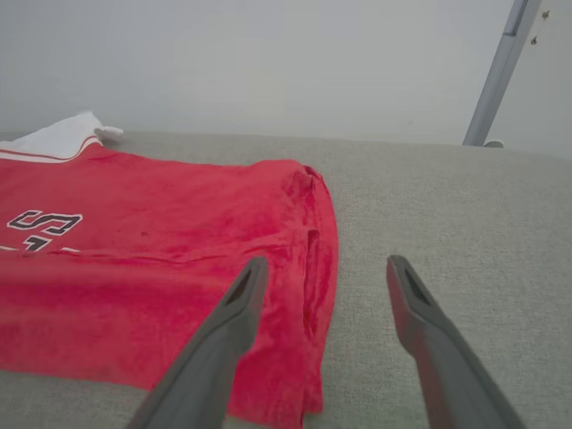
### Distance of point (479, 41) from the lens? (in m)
0.450 metres

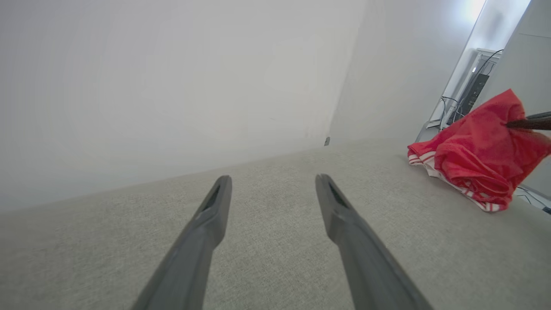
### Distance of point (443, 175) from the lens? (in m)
0.371 metres

